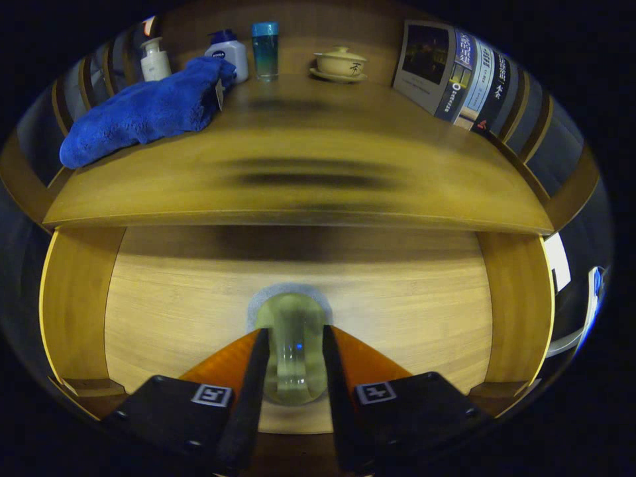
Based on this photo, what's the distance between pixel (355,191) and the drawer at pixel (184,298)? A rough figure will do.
8 inches
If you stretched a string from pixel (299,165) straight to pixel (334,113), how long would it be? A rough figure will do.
4 inches
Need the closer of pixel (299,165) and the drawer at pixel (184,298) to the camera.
pixel (299,165)
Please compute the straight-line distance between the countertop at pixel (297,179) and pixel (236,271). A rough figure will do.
5 inches
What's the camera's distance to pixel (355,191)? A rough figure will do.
4 inches
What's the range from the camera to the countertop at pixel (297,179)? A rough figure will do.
4 inches
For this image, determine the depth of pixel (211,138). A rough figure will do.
5 inches
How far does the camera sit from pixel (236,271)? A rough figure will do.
8 inches
